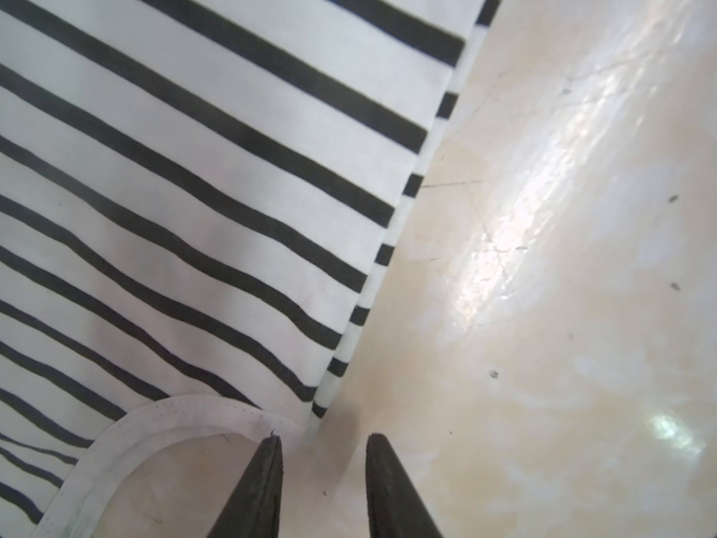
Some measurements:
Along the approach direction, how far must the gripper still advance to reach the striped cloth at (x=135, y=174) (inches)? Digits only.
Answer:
1.5
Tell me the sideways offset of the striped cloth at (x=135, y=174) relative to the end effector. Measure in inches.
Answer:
left by 2.1
